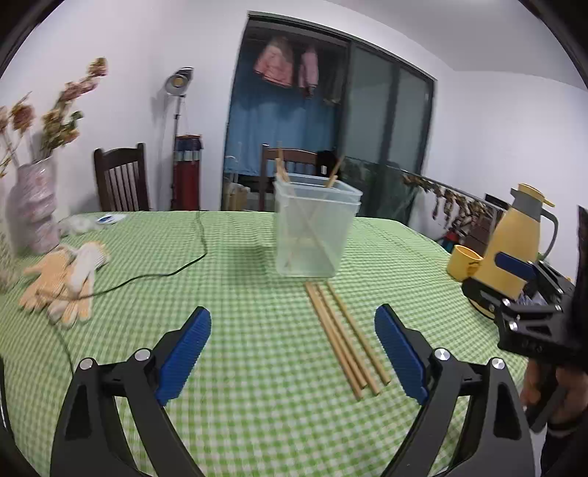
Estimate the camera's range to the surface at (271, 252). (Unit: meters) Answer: 0.51 meters.
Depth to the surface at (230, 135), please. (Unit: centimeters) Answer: It's about 281 centimeters away.
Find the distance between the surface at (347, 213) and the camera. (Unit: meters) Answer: Estimated at 0.39 meters.
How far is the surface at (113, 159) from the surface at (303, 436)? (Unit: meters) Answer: That's roughly 0.97 meters.
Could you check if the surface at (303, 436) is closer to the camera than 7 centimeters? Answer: Nope
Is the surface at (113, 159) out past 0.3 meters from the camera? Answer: Yep
